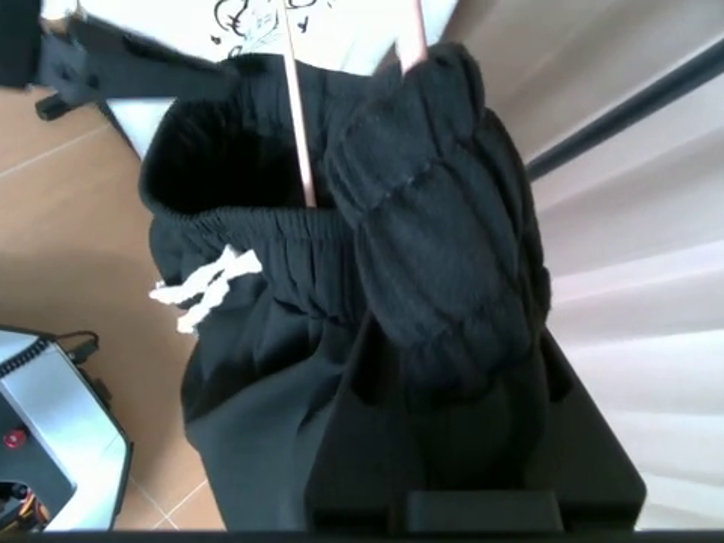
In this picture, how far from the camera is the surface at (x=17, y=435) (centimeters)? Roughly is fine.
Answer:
85 cm.
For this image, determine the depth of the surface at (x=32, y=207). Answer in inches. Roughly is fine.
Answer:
46 in.
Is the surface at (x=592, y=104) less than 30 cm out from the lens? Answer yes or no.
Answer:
No.
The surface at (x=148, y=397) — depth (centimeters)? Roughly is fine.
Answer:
117 cm.
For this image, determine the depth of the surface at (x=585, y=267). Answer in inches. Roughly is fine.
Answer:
34 in.
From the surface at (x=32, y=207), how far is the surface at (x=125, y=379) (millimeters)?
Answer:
447 mm.
